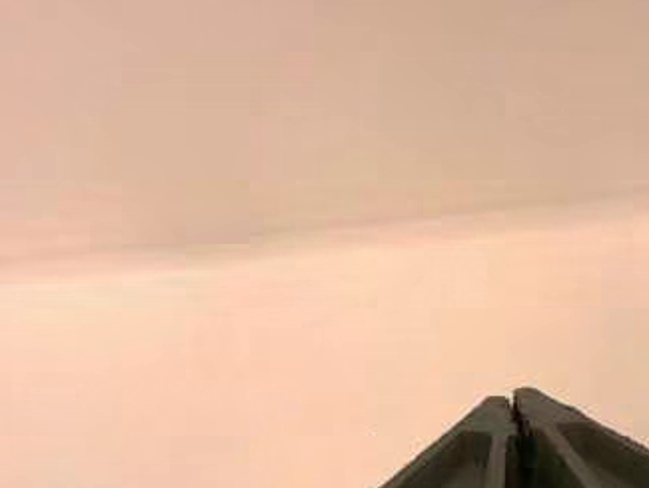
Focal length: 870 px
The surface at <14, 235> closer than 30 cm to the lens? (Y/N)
N
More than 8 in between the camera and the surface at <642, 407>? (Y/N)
Y
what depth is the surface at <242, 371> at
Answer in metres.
About 0.571 m from the camera.
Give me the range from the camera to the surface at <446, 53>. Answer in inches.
23.1 in.
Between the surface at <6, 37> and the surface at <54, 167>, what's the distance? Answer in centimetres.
Best guess: 9.5 cm.
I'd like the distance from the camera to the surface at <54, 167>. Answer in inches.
Around 24.9 in.
